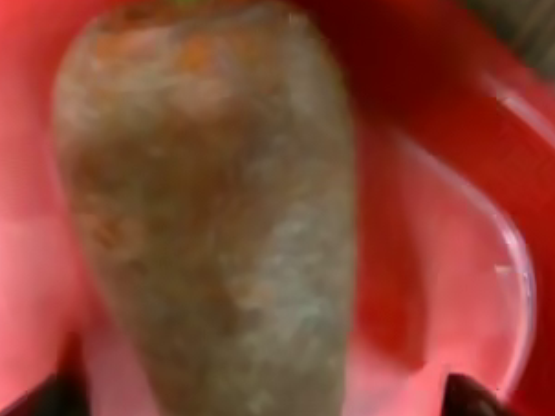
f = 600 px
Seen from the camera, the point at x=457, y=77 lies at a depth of 72 millimetres.
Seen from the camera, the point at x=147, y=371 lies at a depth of 74 millimetres.
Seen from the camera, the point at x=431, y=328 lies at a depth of 100 millimetres.
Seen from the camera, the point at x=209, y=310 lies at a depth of 66 millimetres.
